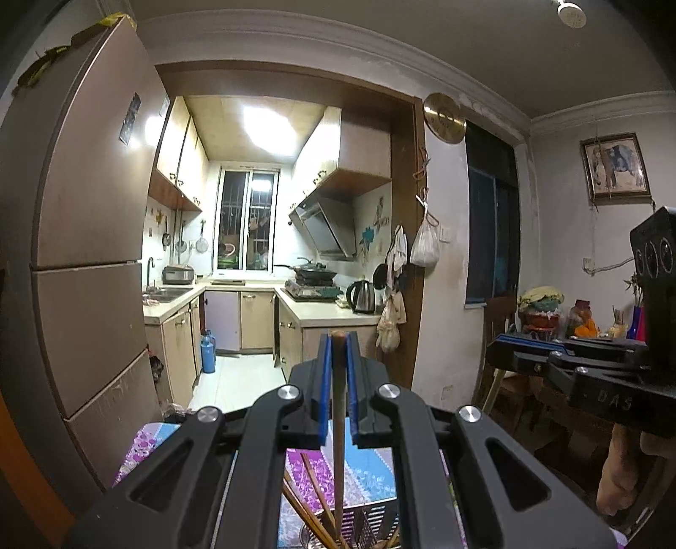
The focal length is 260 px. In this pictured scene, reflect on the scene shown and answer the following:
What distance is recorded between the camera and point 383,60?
1.133 m

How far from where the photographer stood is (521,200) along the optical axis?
1753mm

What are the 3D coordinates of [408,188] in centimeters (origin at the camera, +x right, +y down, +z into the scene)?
(38.8, -51.0, 134.1)

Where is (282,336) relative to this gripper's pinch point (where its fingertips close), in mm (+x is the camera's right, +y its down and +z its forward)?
(-511, 473, 2133)

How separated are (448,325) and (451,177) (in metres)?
0.870

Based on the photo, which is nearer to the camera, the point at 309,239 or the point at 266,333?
the point at 266,333

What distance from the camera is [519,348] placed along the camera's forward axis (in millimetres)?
125

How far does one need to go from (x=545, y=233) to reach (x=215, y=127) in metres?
3.101

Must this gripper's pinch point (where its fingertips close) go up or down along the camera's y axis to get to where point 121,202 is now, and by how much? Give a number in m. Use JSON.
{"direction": "up", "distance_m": 0.279}

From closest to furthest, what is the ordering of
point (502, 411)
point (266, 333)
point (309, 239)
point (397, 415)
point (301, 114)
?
1. point (397, 415)
2. point (502, 411)
3. point (301, 114)
4. point (266, 333)
5. point (309, 239)

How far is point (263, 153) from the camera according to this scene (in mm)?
2686

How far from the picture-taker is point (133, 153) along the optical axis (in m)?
0.569

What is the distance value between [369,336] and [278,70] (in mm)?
1577

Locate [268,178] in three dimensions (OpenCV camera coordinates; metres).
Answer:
(-0.931, -1.331, 3.146)

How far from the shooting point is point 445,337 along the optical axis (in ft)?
4.593

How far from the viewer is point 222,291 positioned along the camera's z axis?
2584 mm

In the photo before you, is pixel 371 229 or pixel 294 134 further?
pixel 294 134

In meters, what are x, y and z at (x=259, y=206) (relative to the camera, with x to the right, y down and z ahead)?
(-1.024, -0.953, 3.157)

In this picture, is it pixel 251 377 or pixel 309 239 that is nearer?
pixel 251 377

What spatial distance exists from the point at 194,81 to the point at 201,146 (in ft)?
4.819

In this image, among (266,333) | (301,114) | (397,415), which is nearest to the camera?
(397,415)

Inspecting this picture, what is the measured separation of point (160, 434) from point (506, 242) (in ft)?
7.397

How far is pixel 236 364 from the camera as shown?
2.457m

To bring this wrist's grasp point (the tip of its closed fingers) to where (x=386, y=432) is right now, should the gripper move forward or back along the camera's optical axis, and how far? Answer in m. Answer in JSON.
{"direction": "back", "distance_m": 0.066}

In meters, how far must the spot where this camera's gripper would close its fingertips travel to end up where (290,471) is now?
0.440

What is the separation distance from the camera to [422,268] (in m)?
1.295

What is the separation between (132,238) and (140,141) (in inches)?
13.50
